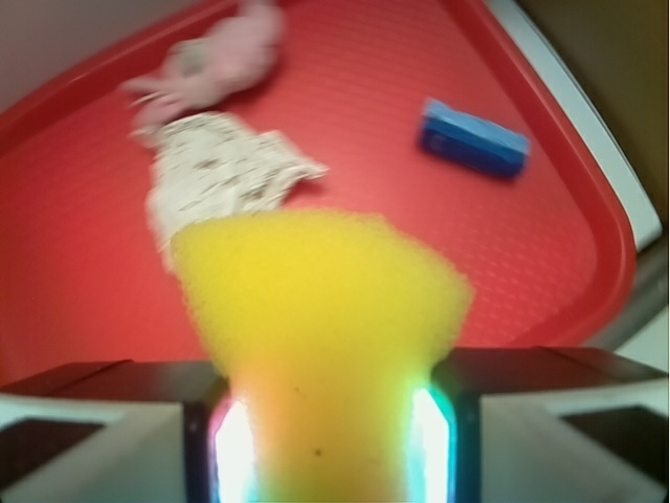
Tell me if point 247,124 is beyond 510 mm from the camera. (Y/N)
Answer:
N.
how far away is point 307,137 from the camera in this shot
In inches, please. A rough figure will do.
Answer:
9 in.
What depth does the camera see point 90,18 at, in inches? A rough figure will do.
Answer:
7 in.
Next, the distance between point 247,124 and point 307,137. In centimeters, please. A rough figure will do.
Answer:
4 cm.
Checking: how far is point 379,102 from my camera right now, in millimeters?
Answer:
221 mm.
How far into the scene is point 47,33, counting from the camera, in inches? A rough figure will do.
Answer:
7 in.
